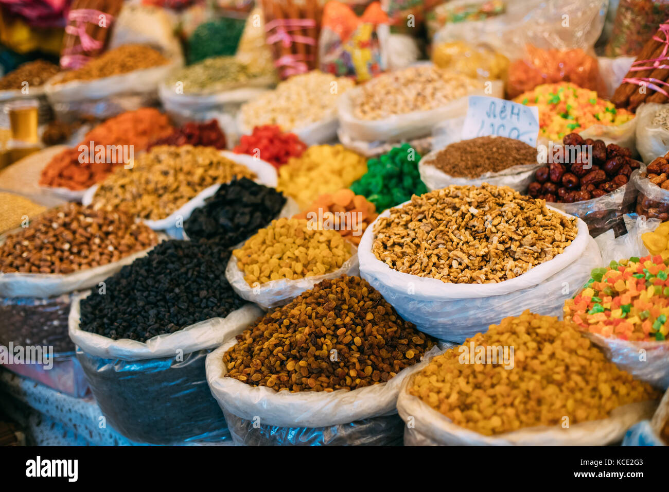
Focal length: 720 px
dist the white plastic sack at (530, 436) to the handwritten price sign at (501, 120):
3 feet.
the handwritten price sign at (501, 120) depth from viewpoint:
5 feet.
